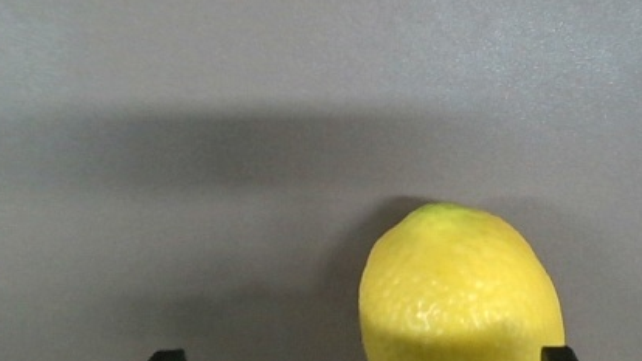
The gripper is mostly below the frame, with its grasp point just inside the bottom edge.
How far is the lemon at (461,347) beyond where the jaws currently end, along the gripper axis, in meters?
approximately 0.006 meters

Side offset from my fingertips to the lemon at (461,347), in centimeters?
right 2.7 centimeters

